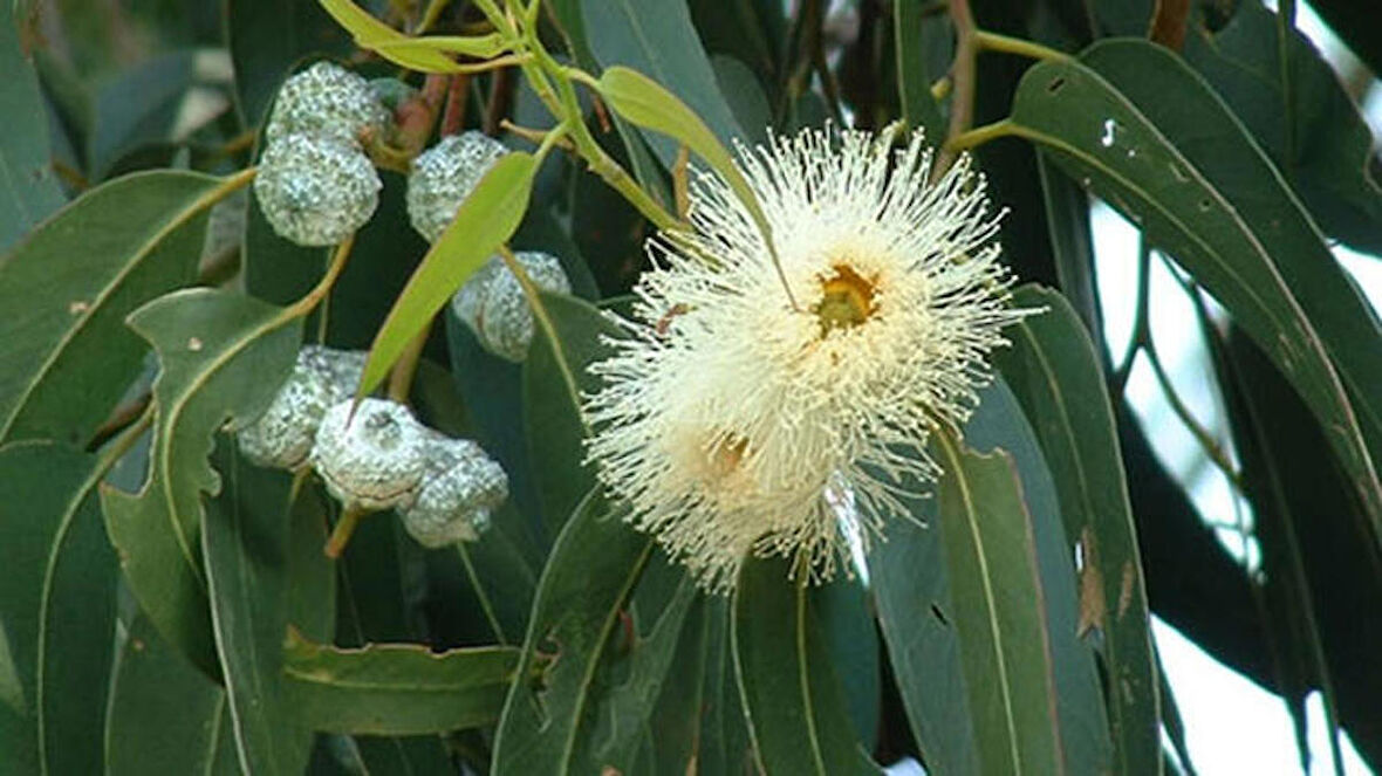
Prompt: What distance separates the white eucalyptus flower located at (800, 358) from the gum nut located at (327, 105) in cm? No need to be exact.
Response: 8cm

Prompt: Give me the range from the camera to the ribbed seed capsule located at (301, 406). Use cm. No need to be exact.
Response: 56cm

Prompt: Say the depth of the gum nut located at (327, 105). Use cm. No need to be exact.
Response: 57cm

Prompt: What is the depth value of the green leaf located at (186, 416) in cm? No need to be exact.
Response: 56cm

